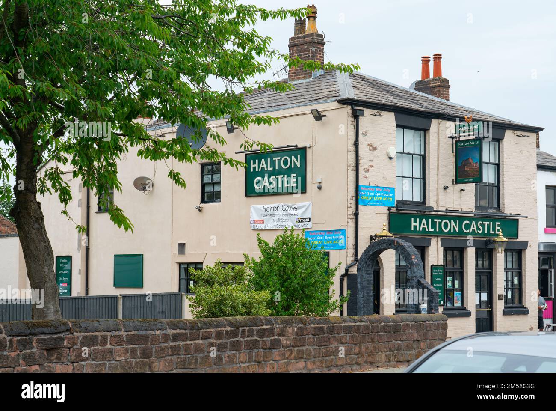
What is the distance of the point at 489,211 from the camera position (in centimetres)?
2352

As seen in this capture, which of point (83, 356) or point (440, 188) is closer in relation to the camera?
point (83, 356)

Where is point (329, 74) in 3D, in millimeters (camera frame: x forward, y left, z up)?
(23688, -1595, 4043)

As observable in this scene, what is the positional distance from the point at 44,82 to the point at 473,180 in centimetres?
1313

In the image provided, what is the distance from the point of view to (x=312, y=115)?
70.9 ft

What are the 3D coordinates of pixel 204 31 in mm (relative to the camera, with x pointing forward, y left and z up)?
(15297, 1466, 3482)

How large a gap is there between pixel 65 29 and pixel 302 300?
6.73 meters

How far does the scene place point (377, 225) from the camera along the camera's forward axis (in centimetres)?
2081

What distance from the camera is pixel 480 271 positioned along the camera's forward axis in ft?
76.9

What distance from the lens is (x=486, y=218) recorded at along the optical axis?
23219mm

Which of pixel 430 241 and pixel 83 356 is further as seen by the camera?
pixel 430 241

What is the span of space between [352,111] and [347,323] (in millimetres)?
7761

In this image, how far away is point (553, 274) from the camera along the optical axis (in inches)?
1058

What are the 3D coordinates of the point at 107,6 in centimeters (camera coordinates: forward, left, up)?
(1402, 313, 364)

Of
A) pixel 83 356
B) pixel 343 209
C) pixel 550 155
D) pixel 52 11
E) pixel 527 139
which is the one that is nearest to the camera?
pixel 83 356

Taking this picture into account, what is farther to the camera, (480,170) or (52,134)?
(480,170)

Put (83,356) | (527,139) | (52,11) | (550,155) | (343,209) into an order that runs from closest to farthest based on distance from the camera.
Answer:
(83,356) < (52,11) < (343,209) < (527,139) < (550,155)

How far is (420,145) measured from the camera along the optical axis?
22359mm

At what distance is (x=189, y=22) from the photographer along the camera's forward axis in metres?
15.3

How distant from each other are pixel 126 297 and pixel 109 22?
9.43 metres

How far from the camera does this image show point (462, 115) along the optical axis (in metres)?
23.1

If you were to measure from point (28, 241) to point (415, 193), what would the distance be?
12.1 m

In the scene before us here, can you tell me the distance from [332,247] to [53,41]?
392 inches
